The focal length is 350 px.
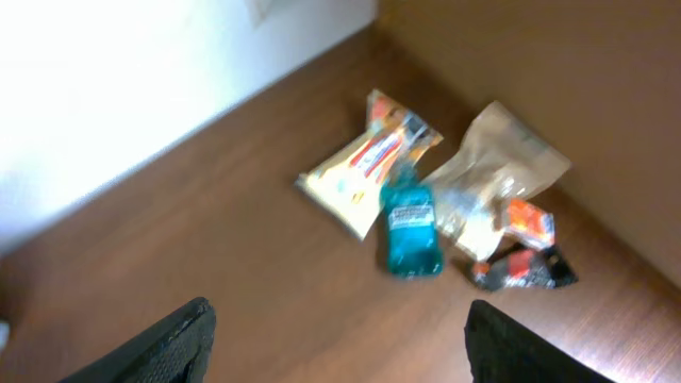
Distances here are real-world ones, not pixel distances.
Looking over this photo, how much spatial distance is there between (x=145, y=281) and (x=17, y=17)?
35.3cm

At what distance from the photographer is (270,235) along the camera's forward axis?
0.533 meters

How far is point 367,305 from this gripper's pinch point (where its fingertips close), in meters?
0.415

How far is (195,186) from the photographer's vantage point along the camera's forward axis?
0.570 metres

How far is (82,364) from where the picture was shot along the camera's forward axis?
1.538ft

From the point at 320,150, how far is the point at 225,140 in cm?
17.0

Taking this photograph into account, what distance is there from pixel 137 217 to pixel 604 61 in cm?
68.1

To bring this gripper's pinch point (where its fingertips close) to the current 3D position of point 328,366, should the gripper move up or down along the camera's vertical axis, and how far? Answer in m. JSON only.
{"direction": "down", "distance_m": 0.200}

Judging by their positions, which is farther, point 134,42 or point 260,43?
point 260,43

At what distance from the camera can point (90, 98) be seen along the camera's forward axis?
45.1 centimetres

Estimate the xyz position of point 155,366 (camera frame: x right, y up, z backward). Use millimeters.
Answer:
(-36, -34, -67)

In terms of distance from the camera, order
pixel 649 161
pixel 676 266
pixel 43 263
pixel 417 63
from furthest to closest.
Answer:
pixel 417 63 → pixel 43 263 → pixel 676 266 → pixel 649 161

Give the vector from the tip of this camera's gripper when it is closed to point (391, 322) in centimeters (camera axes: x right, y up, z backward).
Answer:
(7.4, -14.8, -38.3)

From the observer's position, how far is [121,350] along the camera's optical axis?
6.5 centimetres

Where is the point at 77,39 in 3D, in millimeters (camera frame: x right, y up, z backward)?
(-299, 173, -393)

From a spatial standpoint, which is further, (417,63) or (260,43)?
(417,63)

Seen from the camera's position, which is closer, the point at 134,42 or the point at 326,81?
the point at 134,42

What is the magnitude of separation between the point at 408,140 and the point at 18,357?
2.078 feet

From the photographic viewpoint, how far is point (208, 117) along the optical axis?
0.609 metres

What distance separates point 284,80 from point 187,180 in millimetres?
255

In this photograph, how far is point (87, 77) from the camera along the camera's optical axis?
42.9 cm

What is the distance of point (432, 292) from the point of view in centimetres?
49.2

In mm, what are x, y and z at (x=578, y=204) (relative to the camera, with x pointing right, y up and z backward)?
(378, -22, -537)

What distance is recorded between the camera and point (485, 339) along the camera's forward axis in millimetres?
82

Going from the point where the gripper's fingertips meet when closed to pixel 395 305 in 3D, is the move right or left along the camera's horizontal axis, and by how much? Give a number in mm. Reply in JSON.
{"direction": "right", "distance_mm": 82}

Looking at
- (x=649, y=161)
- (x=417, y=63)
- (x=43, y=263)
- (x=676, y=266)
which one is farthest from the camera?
(x=417, y=63)

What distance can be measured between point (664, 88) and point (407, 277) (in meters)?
0.366
